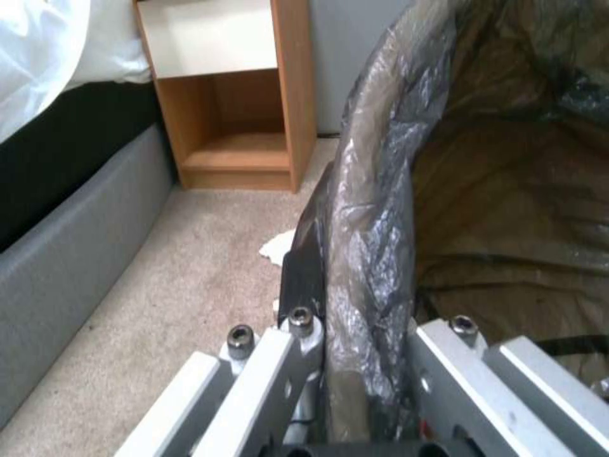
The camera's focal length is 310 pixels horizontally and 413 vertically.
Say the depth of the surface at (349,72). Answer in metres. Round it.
1.06 metres
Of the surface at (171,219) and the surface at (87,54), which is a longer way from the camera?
The surface at (171,219)
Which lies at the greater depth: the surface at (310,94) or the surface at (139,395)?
The surface at (310,94)
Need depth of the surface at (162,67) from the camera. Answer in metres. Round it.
0.84 metres
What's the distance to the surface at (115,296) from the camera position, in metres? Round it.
0.72 metres
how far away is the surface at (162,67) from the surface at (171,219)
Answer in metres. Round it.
0.31 metres
